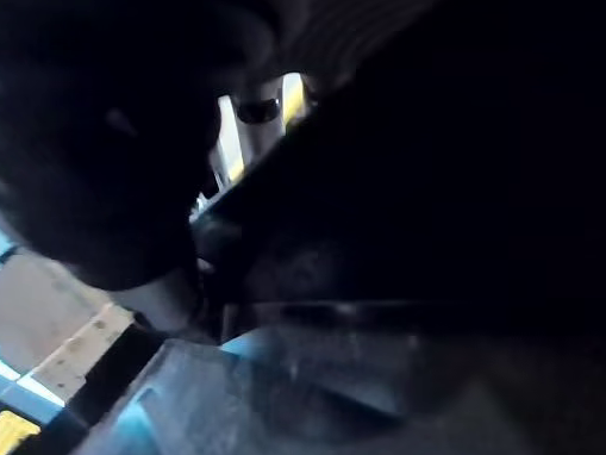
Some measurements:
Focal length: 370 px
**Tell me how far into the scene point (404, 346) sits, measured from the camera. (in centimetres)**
10.5

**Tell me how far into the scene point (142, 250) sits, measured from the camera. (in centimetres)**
7.2

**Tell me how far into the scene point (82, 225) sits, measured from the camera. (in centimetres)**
6.7

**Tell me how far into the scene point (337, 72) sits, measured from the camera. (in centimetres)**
8.1

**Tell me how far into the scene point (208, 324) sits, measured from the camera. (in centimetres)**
14.2

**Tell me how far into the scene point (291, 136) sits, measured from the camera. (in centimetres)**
9.1

